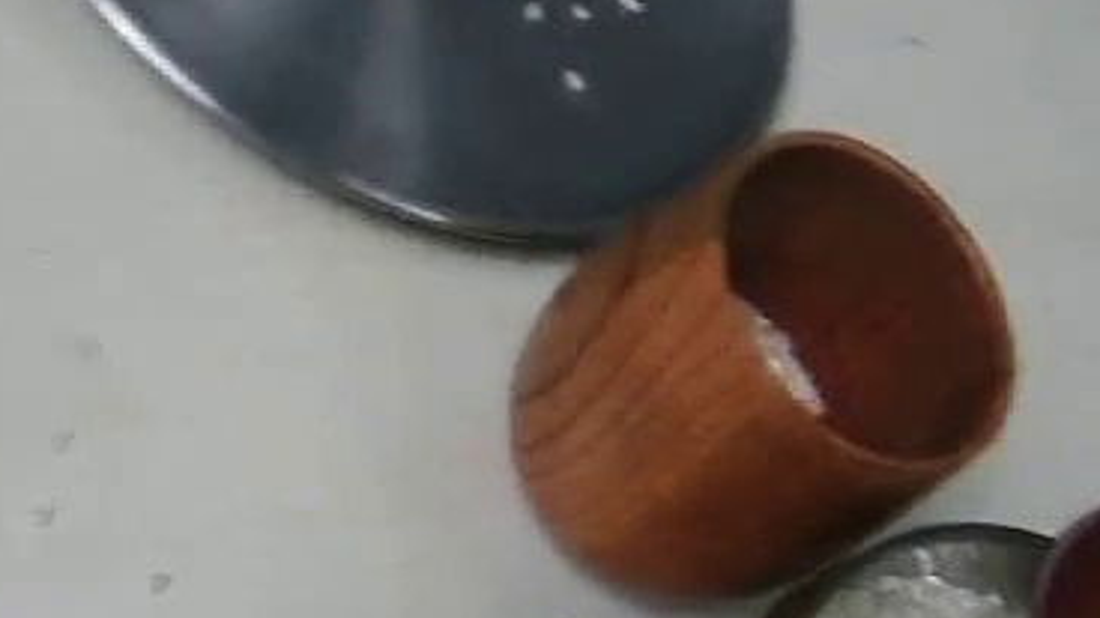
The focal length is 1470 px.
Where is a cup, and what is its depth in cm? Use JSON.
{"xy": [799, 425], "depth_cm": 23.0}
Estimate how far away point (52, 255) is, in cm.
26.4
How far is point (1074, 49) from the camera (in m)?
0.472
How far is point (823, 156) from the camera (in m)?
0.261
